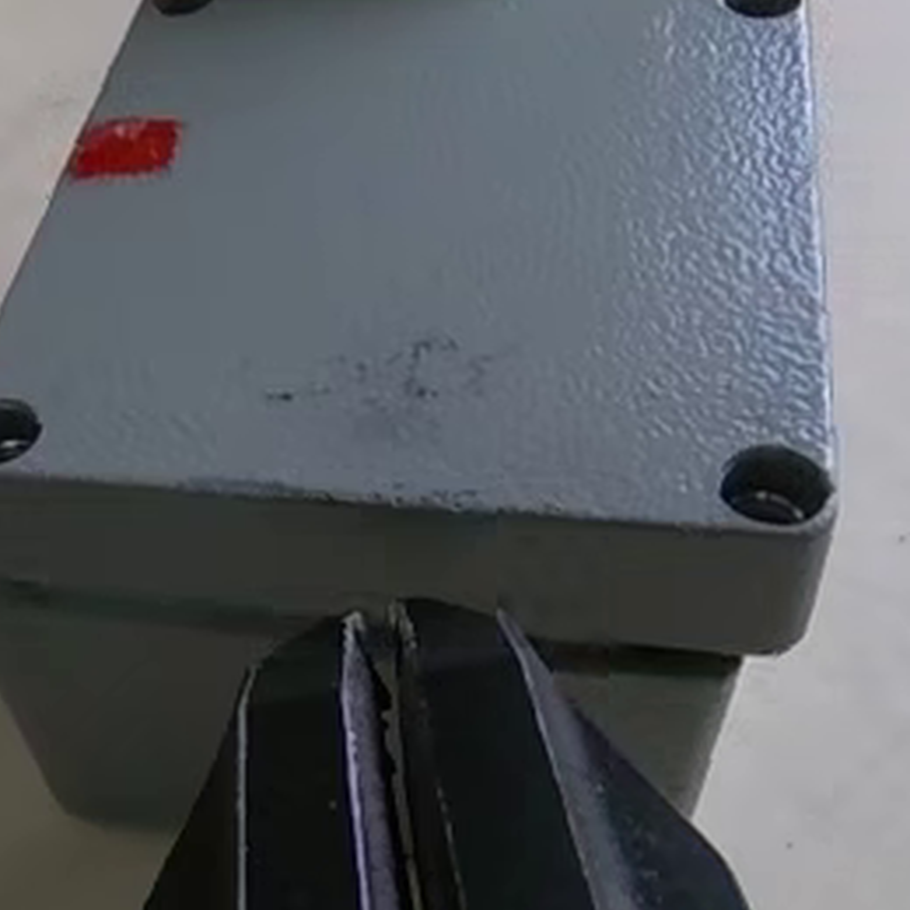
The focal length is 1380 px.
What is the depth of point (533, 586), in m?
0.102
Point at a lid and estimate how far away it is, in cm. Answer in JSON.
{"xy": [414, 313], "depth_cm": 10.8}
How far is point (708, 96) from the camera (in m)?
0.124
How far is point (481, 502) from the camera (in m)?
0.096
